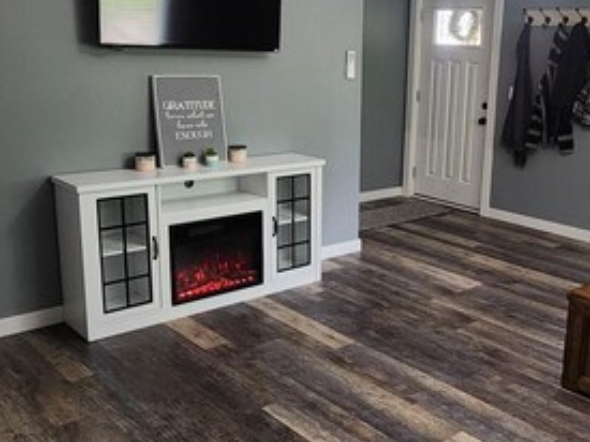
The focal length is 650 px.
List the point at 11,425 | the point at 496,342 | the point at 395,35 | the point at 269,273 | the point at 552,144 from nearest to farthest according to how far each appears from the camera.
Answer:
the point at 11,425
the point at 496,342
the point at 269,273
the point at 552,144
the point at 395,35

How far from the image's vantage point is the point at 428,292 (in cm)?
402

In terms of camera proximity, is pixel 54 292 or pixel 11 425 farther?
pixel 54 292

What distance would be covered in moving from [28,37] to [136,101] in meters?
0.60

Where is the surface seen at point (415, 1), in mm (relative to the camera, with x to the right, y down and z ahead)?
(1189, -2148, 6143)

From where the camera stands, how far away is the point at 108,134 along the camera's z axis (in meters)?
3.65

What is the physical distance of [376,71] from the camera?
6180 mm

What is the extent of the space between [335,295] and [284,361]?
90 centimetres

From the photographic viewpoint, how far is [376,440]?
2.53 metres

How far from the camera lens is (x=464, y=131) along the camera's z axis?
19.5ft

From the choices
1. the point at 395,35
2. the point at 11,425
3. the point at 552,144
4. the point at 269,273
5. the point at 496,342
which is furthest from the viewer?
the point at 395,35

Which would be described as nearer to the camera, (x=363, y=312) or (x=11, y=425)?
(x=11, y=425)

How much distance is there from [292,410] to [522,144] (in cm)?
352

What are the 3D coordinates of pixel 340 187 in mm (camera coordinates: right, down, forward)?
(347, -244, 4664)

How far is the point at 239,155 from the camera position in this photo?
155 inches

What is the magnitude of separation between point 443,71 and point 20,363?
4408mm

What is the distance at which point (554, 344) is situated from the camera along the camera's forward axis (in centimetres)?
326

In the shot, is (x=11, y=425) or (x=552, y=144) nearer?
(x=11, y=425)

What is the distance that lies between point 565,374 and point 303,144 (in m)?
2.31

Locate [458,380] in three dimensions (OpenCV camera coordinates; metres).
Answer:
(0.76, 0.73, 2.95)

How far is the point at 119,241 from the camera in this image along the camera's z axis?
346cm

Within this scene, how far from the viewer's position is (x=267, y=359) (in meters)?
3.22

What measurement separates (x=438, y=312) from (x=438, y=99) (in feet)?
9.93
